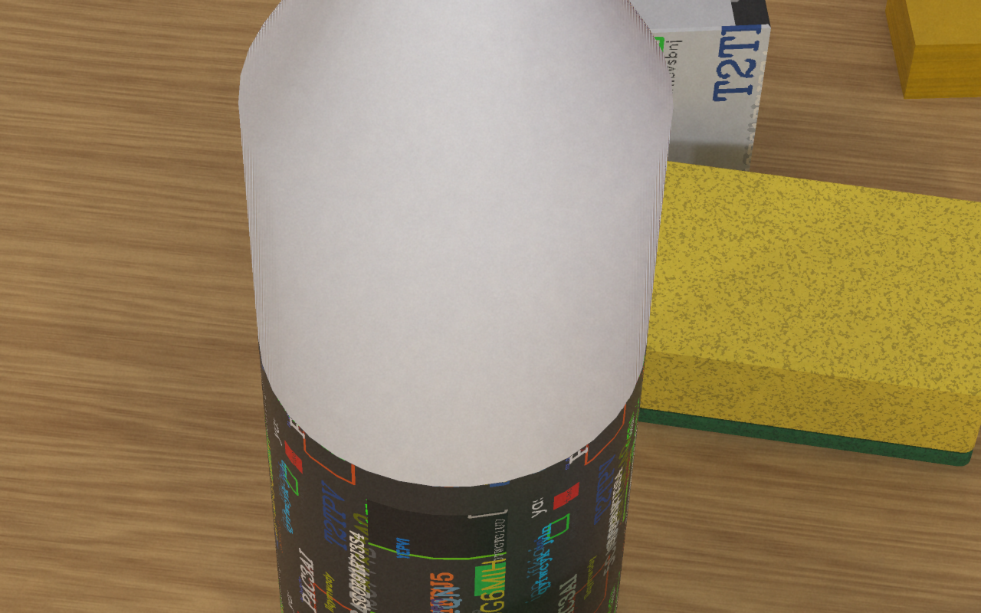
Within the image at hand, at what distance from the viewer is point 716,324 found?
72.3 centimetres

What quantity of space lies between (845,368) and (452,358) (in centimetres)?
23.2

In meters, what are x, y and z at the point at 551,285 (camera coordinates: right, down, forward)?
(0.012, -0.004, 0.498)

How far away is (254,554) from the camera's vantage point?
2.351 feet

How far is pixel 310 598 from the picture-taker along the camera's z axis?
2.002 feet

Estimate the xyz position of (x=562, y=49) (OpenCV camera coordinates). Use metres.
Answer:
(0.013, -0.048, 0.476)

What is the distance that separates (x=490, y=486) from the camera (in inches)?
21.53

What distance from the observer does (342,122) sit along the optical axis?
48.0cm

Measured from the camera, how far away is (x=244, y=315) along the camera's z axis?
77.0 centimetres

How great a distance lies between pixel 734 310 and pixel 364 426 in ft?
0.71

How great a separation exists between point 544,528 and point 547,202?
0.358 ft

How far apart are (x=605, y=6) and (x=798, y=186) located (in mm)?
279

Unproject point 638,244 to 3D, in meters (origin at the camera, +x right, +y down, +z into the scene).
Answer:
(0.030, -0.013, 0.514)

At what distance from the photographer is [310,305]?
1.686ft

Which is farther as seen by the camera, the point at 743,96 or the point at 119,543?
the point at 743,96

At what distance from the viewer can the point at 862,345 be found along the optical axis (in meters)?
0.72

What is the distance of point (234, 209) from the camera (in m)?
0.80

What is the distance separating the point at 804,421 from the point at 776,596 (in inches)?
2.14

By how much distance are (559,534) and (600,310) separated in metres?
0.08
